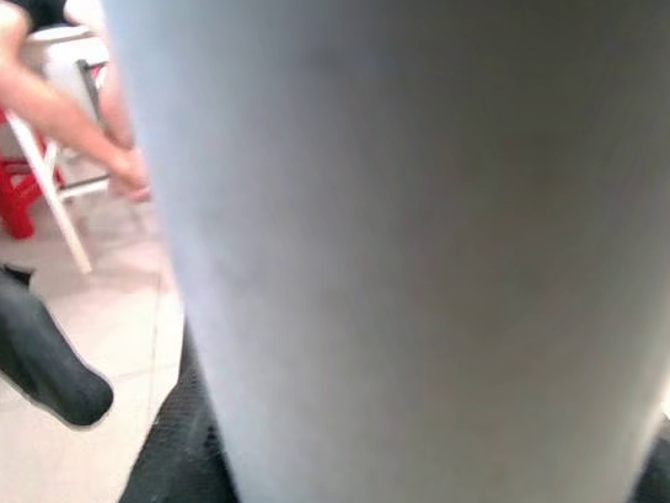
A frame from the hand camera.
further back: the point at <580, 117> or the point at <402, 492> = point at <402, 492>
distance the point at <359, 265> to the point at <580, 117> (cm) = 2.3
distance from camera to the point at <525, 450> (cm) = 5.9
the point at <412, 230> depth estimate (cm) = 4.6
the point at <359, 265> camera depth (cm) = 4.8
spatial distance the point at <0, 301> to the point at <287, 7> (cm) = 19.2
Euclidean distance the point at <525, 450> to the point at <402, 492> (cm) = 1.6
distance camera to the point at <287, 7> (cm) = 4.0
